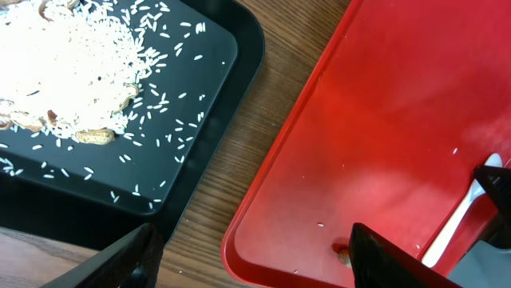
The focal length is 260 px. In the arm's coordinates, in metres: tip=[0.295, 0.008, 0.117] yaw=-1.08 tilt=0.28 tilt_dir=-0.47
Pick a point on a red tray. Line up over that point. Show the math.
Red tray: at (398, 121)
Going straight down, the gripper lands at: (219, 140)
Error right in the image ≈ 0.173 m
Error up in the image ≈ 0.010 m
Image right, in the arm's axes = (cos(yaw), sin(yaw)) = (cos(-1.08), sin(-1.08)) = (0.471, -0.882)
Image up, in the arm's axes = (-sin(yaw), cos(yaw)) = (0.882, 0.471)
Move = error right × image right + error up × image up = 0.173 × (0.471, -0.882) + 0.010 × (0.882, 0.471) = (0.090, -0.148) m
Target = tip + move = (0.295, 0.008) + (0.090, -0.148) = (0.385, -0.140) m
Length of the move = √(0.090² + (-0.148)²) = 0.173 m
Already lined up (within 0.02 m)? 0.173 ≥ 0.02, so no
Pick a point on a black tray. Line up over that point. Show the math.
Black tray: at (52, 213)
Going straight down, the gripper lands at: (219, 140)
Error right in the image ≈ -0.121 m
Error up in the image ≈ -0.040 m
Image right, in the arm's axes = (cos(yaw), sin(yaw)) = (cos(-1.08), sin(-1.08)) = (0.471, -0.882)
Image up, in the arm's axes = (-sin(yaw), cos(yaw)) = (0.882, 0.471)
Move = error right × image right + error up × image up = -0.121 × (0.471, -0.882) + (-0.040) × (0.882, 0.471) = (-0.092, 0.088) m
Target = tip + move = (0.295, 0.008) + (-0.092, 0.088) = (0.203, 0.096) m
Length of the move = √((-0.092)² + 0.088²) = 0.127 m
Already lined up (within 0.02 m)? 0.127 ≥ 0.02, so no
